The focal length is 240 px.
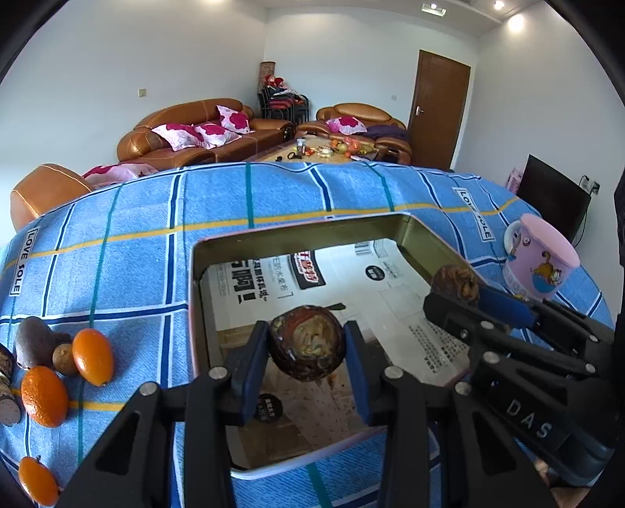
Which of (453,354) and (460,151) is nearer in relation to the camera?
(453,354)

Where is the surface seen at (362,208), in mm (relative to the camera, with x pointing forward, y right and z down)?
(248, 61, -64)

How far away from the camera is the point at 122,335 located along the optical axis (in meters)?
0.14

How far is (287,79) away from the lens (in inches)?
124.25

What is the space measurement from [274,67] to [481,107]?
11.400 ft

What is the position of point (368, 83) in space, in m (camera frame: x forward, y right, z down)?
(2.901, 1.009, -2.961)

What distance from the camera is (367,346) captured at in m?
0.09

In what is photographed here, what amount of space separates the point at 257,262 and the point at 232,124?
2.77 metres

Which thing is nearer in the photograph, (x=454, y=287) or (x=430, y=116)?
(x=454, y=287)

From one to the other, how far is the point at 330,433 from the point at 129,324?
0.533ft

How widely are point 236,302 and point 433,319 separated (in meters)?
0.14

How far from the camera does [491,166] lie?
2356 mm

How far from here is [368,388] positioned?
70 millimetres

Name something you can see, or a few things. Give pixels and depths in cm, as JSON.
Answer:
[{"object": "blue tablecloth", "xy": [273, 195], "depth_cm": 23.0}, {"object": "cloth", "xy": [129, 250], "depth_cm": 18.0}, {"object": "tin", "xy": [273, 242], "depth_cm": 18.7}]

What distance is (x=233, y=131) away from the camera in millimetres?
2283

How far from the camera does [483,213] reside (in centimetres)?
28.3

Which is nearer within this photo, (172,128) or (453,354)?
(453,354)

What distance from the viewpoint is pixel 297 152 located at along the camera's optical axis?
153.2cm
